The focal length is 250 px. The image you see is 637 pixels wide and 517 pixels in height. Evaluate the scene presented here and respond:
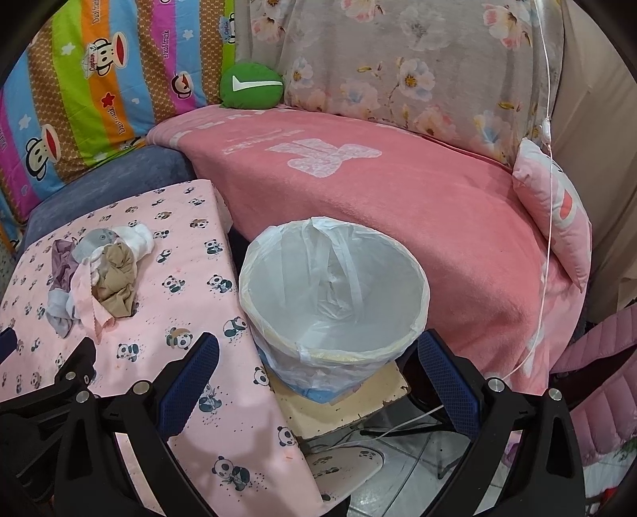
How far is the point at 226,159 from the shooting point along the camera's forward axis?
54.4cm

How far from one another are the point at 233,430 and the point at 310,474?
0.080m

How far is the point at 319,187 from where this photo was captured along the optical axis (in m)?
0.435

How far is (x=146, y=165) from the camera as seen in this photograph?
2.149 feet

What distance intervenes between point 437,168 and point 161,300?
0.667 m

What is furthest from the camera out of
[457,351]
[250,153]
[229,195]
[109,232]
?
[229,195]

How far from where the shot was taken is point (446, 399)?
0.077 m

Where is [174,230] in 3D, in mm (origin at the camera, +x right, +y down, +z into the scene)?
(-256, -66, 378)

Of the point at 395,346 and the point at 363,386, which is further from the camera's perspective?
the point at 363,386

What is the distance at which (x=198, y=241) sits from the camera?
359mm

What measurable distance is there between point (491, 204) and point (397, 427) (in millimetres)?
820

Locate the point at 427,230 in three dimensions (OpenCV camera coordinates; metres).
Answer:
(0.172, -0.060, 0.367)

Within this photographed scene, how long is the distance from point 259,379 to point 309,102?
1.236m

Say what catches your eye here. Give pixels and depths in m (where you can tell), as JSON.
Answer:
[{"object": "small pillow", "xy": [557, 214]}, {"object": "blanket-covered couch", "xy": [397, 207], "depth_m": 0.405}, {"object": "low stool", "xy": [350, 405], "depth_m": 0.418}]

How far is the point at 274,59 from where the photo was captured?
947 mm

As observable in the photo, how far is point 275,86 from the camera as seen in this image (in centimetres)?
101.9

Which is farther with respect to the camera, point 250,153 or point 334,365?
point 250,153

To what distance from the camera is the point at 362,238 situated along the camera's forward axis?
0.396 meters
